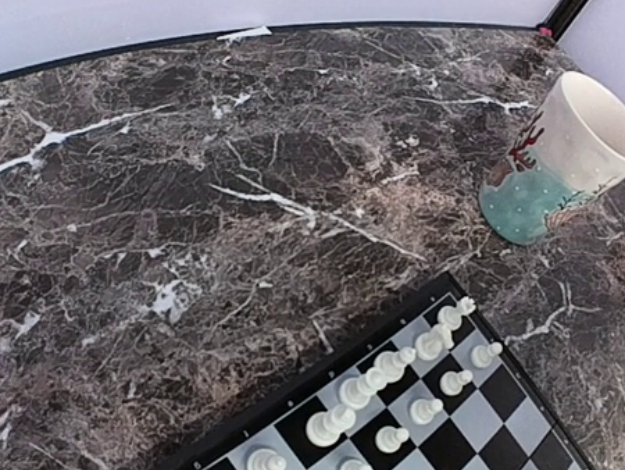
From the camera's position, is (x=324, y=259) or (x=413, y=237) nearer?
(x=324, y=259)

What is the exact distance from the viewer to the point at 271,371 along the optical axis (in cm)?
28.2

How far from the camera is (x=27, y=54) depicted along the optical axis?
1.197 feet

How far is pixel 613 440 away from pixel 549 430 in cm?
9.5

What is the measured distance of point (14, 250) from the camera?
272 millimetres

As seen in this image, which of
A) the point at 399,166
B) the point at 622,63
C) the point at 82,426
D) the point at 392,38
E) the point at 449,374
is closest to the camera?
the point at 82,426

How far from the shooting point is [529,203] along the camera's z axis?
357 millimetres

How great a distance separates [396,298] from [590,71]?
679mm

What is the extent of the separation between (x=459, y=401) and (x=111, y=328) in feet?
0.735

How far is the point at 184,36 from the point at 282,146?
0.180 m

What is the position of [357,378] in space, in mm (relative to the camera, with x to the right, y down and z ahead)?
(27, 85, 272)

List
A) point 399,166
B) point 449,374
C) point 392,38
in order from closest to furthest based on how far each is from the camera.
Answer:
point 449,374 < point 399,166 < point 392,38

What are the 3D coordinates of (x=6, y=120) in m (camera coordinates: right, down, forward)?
(-0.244, -0.094, 0.320)

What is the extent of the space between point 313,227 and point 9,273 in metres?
0.215

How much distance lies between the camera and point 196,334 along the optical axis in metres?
0.282

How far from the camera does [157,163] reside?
1.112 feet

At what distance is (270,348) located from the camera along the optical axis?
11.43 inches

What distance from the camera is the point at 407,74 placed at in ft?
1.600

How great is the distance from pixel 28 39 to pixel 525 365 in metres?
0.504

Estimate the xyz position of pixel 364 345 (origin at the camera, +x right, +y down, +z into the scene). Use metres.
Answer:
(0.033, 0.068, 0.290)

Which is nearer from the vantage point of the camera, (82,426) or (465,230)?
(82,426)

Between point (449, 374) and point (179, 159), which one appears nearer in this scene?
point (449, 374)

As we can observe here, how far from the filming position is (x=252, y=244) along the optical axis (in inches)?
12.82
